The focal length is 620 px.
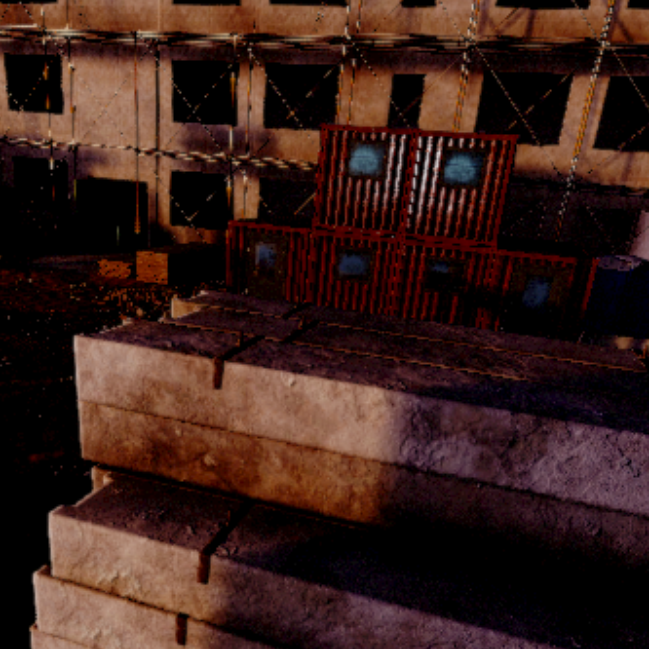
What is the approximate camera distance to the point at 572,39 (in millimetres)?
22916

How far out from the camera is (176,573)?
2.80 m

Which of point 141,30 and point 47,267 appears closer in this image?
point 47,267

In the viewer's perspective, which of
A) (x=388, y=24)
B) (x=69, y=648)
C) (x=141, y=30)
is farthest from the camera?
(x=141, y=30)

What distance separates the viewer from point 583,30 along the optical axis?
22785mm

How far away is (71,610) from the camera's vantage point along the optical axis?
9.84 feet

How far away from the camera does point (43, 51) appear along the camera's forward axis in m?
28.0

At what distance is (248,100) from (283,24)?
9.20 ft

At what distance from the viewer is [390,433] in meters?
3.02

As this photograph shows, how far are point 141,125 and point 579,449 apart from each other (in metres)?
27.5

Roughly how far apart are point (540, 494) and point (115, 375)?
228cm

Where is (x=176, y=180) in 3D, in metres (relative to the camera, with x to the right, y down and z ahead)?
(-6.63, -6.08, 28.80)

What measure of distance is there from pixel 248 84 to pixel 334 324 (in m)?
23.4

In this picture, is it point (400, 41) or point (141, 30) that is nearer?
point (400, 41)

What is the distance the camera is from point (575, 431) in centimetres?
279

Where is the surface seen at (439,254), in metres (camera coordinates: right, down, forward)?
(2.97, -1.68, 17.23)

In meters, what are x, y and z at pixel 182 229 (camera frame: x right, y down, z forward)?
(-6.17, -3.85, 27.57)

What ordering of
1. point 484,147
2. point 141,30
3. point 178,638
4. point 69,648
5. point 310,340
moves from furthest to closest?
point 141,30, point 484,147, point 310,340, point 69,648, point 178,638

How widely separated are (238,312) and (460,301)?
44.5ft

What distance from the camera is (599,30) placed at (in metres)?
22.7

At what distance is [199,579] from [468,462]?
1397 millimetres

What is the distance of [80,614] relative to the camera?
2.99 metres
